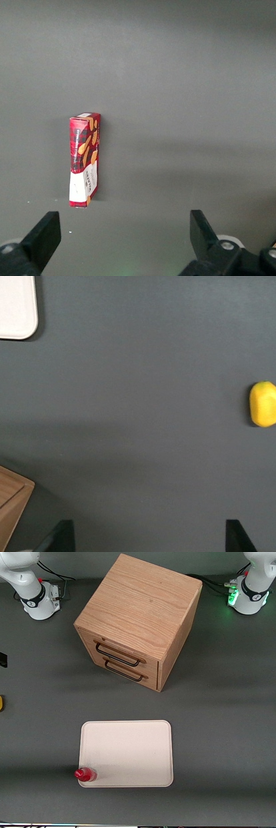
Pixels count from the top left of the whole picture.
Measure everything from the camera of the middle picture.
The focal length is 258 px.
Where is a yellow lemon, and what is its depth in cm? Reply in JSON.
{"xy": [264, 403], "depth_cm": 43.4}
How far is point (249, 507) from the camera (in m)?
0.55
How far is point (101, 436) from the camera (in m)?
0.49
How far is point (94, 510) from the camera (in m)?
0.54
